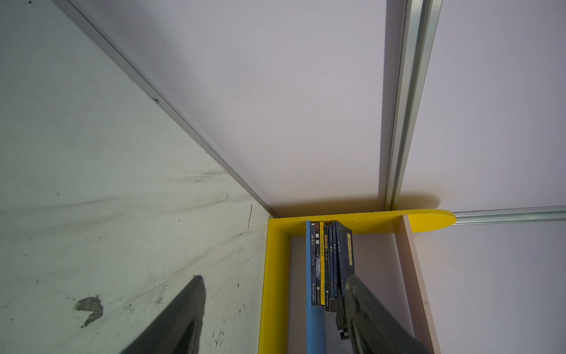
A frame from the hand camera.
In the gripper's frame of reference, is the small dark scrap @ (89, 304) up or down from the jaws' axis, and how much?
13.4 cm down
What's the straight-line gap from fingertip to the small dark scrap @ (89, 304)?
26.1 cm
